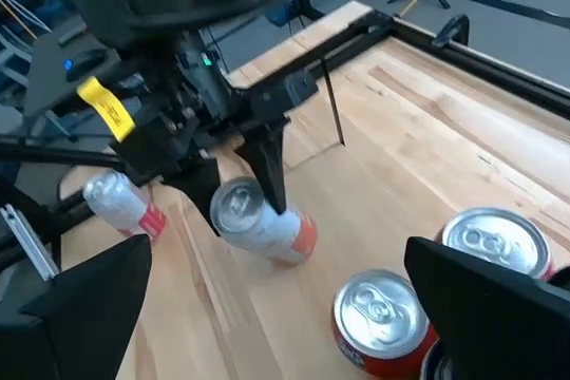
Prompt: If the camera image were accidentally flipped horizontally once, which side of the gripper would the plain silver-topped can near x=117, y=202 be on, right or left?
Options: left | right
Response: right

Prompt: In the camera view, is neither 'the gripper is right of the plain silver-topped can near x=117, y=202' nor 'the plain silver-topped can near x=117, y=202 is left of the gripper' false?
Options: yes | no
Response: yes

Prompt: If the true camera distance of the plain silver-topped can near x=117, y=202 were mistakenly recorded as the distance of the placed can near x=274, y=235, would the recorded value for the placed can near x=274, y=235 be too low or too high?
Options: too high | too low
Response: too high

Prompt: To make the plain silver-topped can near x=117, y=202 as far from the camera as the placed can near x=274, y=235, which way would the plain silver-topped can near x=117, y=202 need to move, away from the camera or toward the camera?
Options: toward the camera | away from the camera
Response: toward the camera

